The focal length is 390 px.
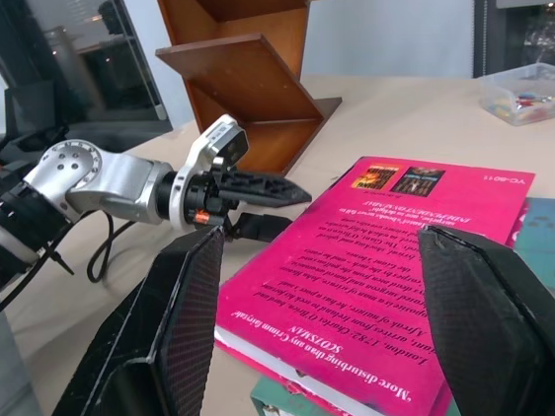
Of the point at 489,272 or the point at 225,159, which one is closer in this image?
the point at 489,272

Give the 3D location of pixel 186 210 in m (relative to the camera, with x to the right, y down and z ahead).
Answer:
(-0.082, 0.002, 0.350)

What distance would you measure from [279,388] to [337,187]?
7.51 inches

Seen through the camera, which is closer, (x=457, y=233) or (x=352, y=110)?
(x=457, y=233)

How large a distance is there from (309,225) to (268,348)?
0.122 metres

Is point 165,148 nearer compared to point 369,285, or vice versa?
point 369,285

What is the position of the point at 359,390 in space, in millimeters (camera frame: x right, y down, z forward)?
(41, 92, 194)

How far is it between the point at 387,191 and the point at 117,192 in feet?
0.802

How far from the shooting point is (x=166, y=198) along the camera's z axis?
359 millimetres

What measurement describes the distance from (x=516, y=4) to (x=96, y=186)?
0.836 m

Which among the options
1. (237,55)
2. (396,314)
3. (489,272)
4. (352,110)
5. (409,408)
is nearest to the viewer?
(489,272)

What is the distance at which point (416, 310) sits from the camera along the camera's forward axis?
0.228 metres

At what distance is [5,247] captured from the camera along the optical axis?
1.100ft

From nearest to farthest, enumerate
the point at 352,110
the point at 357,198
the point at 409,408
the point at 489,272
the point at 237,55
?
the point at 489,272
the point at 409,408
the point at 357,198
the point at 237,55
the point at 352,110

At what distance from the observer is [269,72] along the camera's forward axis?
54.9 centimetres

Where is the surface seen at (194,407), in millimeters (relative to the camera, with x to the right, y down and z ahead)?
(-16, 38, 74)

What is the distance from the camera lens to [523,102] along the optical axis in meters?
0.529

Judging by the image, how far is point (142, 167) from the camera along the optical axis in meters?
0.371

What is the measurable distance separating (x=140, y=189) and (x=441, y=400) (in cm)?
29.3

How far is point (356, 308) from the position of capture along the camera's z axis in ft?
0.786

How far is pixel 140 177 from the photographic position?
1.200 feet

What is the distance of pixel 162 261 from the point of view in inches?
3.08

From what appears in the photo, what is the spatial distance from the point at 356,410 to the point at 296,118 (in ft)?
1.834
